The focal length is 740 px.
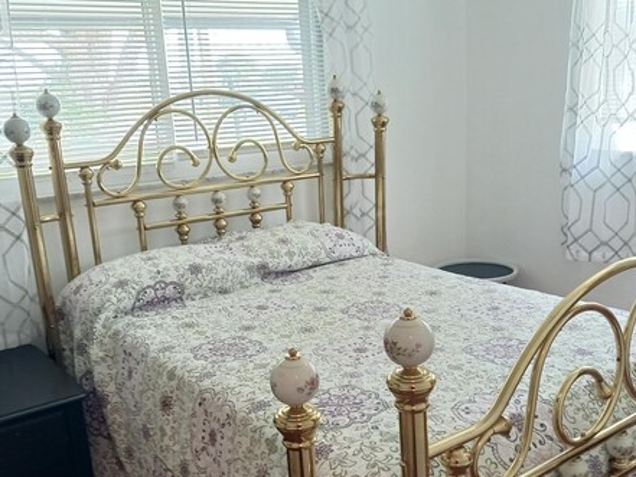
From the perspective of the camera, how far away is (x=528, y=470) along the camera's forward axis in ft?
4.71

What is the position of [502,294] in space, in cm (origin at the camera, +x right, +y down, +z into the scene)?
(61, 19, 244)

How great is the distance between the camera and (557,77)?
3.37 m

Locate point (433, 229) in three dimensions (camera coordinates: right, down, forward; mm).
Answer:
(598, -44, 3828)

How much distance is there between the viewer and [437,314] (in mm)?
2259

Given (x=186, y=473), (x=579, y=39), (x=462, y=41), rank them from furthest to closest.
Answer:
(x=462, y=41)
(x=579, y=39)
(x=186, y=473)

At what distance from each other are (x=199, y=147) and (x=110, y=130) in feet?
1.22

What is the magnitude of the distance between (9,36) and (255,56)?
1022 millimetres

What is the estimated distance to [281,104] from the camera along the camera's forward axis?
326 centimetres

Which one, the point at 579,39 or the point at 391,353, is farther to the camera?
the point at 579,39

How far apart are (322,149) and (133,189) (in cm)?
85

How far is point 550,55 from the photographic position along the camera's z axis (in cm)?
339

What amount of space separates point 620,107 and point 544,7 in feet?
2.22

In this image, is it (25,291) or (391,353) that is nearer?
(391,353)

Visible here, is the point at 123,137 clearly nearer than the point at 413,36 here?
Yes

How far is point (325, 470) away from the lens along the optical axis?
4.60 ft

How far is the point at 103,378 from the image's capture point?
232 cm

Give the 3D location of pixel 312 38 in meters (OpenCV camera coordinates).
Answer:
(-0.02, -0.88, 3.30)

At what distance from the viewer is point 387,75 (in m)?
3.53

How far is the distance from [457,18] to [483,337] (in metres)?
2.21

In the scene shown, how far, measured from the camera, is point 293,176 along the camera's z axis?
10.5 feet

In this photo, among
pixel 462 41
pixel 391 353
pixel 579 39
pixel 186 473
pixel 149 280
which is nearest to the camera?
pixel 391 353

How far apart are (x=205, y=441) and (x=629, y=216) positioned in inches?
82.9
